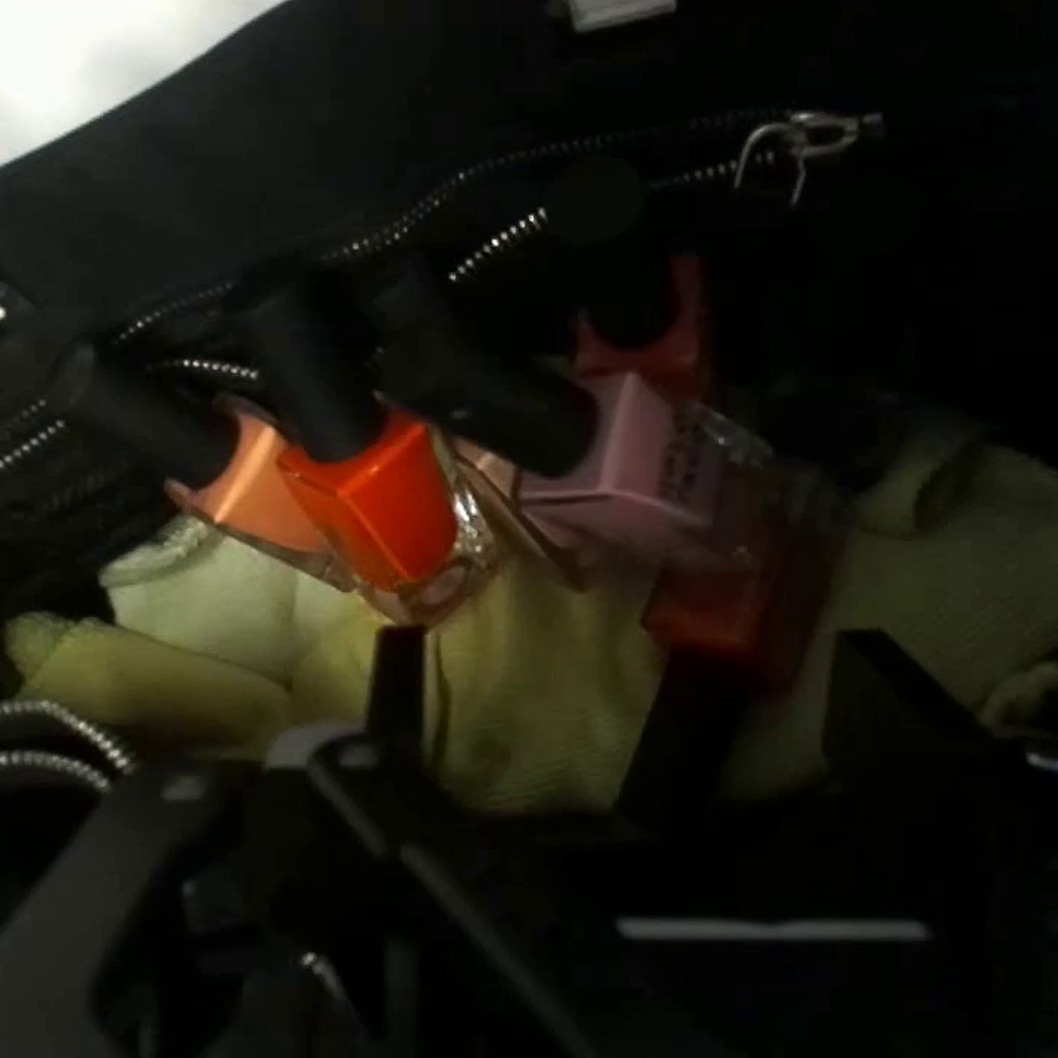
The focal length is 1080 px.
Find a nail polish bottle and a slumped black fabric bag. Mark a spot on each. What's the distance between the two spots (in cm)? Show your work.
Nail polish bottle: at (642, 328), depth ≈ 20.1 cm
Slumped black fabric bag: at (1054, 259), depth ≈ 18.2 cm
Offset across the image ≈ 6.6 cm
Depth offset = 20.1 - 18.2 = 1.9 cm
Total distance = √(offset across the image² + depth offset²) = √(6.6² + 1.9²) = 6.9 cm
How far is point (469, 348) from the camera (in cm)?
20.0
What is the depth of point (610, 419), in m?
0.192
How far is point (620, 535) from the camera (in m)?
0.210
